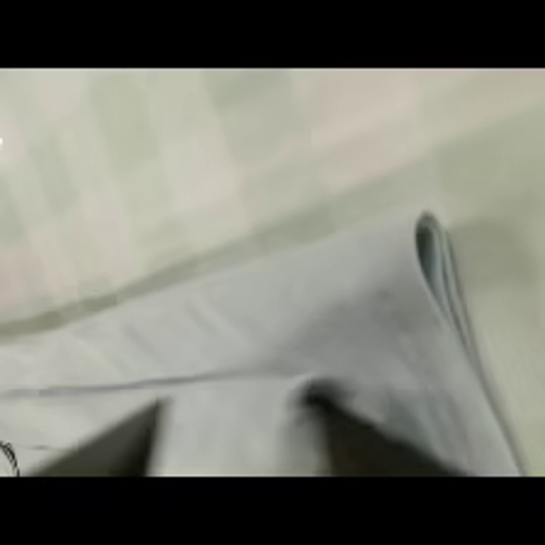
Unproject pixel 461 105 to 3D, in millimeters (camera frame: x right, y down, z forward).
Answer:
(60, -53, 151)

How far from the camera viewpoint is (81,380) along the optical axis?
0.38 metres

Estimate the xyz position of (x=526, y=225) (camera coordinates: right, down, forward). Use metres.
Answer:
(0.077, -0.021, 0.149)

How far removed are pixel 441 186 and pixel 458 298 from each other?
34mm

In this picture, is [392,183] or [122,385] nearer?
[392,183]

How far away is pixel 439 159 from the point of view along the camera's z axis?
0.522 feet

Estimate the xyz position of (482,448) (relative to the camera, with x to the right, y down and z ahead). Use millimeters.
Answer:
(79, 47, 179)

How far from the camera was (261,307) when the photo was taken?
235 mm

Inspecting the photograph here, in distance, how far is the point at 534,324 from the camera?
6.14 inches

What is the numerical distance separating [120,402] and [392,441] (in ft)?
0.76

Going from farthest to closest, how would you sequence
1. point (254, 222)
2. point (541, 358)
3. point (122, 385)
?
point (122, 385) → point (254, 222) → point (541, 358)

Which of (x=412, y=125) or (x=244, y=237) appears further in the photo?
(x=244, y=237)

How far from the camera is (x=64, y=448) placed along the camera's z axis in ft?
1.36

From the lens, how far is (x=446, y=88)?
5.98 inches

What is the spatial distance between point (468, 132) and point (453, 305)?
0.05 meters

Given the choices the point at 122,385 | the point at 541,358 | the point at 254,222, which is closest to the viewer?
the point at 541,358

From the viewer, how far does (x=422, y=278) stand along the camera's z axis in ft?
0.57

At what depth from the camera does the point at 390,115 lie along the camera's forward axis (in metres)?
0.17

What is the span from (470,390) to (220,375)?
0.13 metres

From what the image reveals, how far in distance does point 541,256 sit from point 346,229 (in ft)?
0.20

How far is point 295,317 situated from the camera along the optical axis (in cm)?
22.0

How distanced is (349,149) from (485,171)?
44 millimetres

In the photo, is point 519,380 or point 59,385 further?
point 59,385
